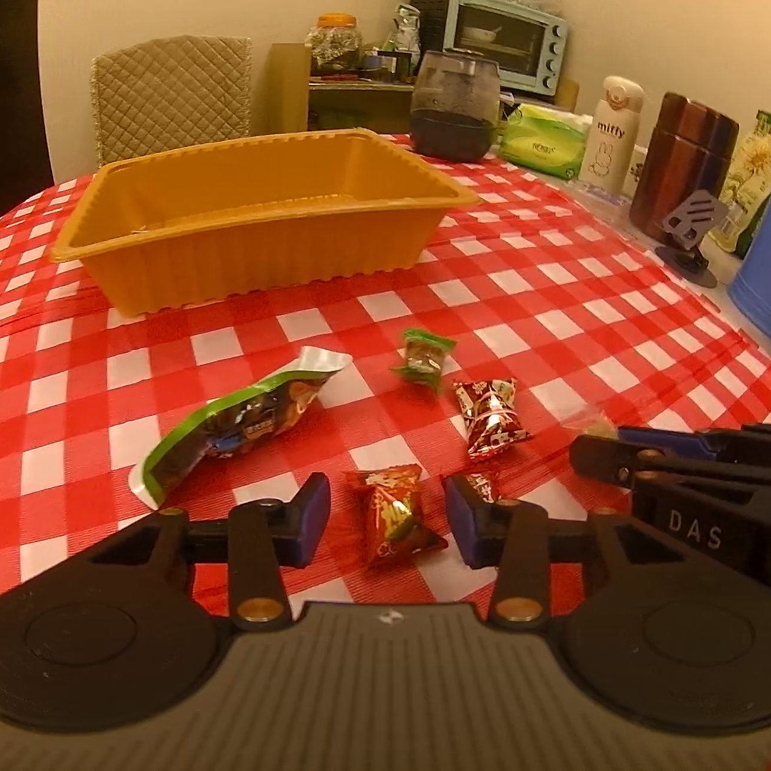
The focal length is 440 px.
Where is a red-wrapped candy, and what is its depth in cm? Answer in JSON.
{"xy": [396, 516], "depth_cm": 15.8}
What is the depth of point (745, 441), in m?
0.138
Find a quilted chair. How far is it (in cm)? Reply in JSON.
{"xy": [174, 89], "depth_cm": 87.8}
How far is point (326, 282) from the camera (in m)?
0.309
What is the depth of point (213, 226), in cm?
22.1
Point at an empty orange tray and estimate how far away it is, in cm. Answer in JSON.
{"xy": [260, 261], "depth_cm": 26.8}
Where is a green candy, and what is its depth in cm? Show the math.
Location: (423, 359)
Edges: (401, 351), (443, 365)
Size in pixels = √((443 − 401)² + (365 − 351)²) = 44 px
True size ≈ 2.4 cm
Distance from the camera = focal length × true size / size in pixels = 440 × 2.4 / 44 = 24.0 cm
